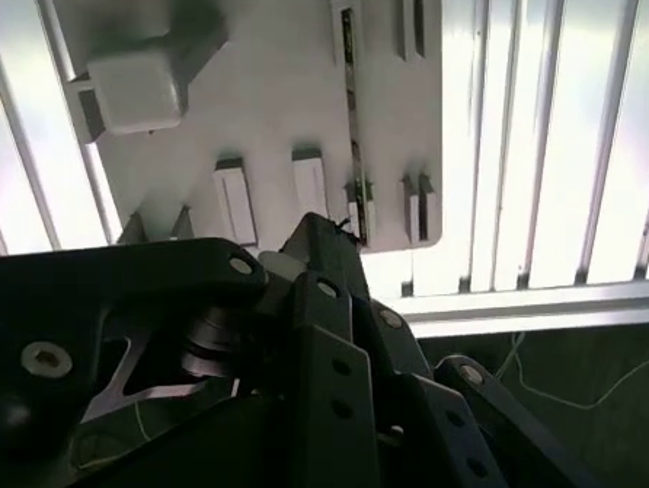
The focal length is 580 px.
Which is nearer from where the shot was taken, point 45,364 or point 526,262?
point 45,364

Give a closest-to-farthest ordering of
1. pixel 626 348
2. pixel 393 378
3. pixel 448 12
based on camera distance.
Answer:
1. pixel 393 378
2. pixel 448 12
3. pixel 626 348

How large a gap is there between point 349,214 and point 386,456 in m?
0.284

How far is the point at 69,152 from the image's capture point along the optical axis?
1.166 feet

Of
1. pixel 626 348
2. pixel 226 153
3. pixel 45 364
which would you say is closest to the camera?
pixel 45 364

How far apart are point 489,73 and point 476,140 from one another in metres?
0.040

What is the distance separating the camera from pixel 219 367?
0.352 feet

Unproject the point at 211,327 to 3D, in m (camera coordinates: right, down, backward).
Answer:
(-0.021, 0.016, -0.106)

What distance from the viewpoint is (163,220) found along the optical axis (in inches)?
14.60

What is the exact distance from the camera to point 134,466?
0.066 meters

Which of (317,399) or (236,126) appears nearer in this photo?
(317,399)

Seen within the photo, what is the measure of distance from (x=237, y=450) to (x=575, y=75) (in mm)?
338

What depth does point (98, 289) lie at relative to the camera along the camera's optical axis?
8.5 centimetres

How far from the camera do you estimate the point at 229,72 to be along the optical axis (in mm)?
330

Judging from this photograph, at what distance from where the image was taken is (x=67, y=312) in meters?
0.078

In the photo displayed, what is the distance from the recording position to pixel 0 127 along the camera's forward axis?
0.346m

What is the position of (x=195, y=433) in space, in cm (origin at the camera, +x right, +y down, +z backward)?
(-1.7, 2.5, -7.5)

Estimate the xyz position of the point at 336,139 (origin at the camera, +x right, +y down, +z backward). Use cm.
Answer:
(0.7, -6.2, -35.0)

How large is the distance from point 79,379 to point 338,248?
0.089m

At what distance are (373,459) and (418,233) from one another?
0.954ft

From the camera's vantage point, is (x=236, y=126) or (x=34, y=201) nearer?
(x=236, y=126)

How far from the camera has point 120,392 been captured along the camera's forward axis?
0.094 metres

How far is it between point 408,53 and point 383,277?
0.155 m
